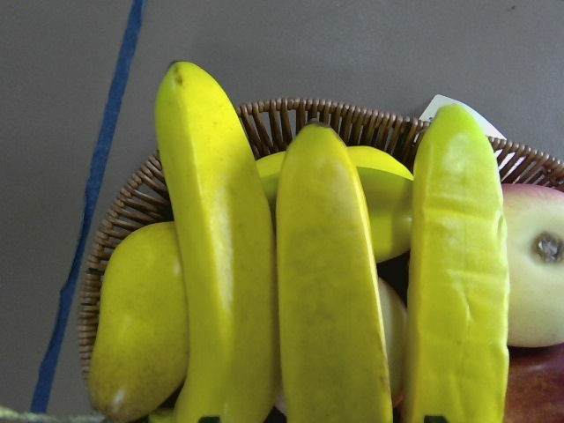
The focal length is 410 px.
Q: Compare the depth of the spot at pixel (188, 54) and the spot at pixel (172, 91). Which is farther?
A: spot at pixel (188, 54)
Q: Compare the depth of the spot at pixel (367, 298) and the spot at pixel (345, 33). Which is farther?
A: spot at pixel (345, 33)
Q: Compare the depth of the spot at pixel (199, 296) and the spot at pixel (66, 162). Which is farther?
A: spot at pixel (66, 162)
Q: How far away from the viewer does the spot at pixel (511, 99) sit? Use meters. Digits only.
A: 0.265
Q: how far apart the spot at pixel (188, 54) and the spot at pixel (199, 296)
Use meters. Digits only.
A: 0.177
